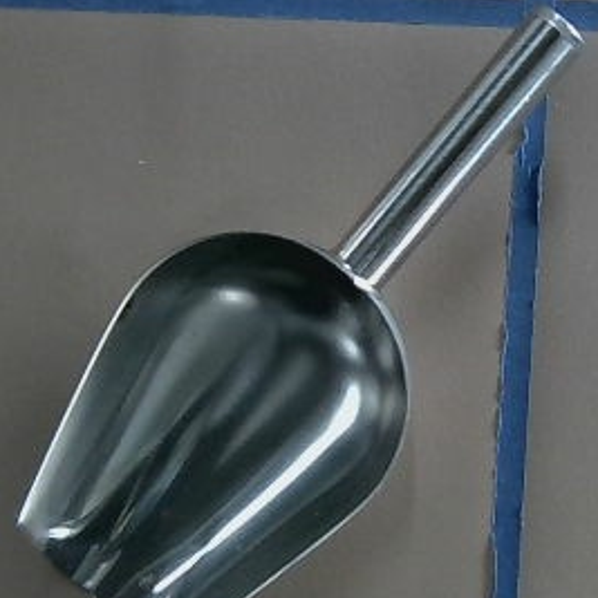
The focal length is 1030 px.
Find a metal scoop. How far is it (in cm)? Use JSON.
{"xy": [234, 419], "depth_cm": 33.8}
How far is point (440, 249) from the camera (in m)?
0.367
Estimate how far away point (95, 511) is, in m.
0.346
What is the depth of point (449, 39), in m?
0.365
